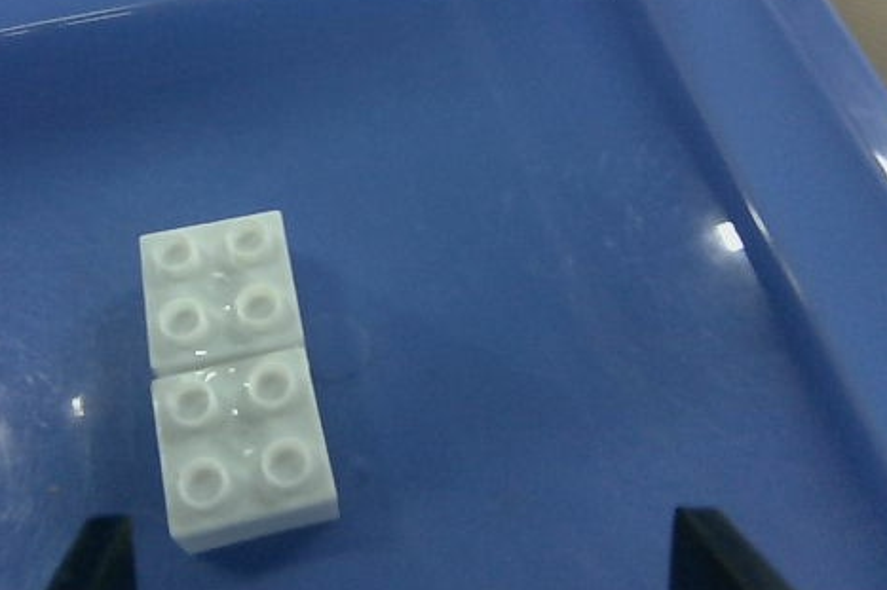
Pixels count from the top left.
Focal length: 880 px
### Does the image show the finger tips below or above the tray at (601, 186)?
In the image, the finger tips are below the tray at (601, 186).

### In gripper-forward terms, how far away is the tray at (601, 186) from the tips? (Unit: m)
Around 0.071 m to go.

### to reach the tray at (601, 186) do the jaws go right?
Yes

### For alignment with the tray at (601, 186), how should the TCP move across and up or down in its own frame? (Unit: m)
It's 0.056 m right and 0.059 m up.

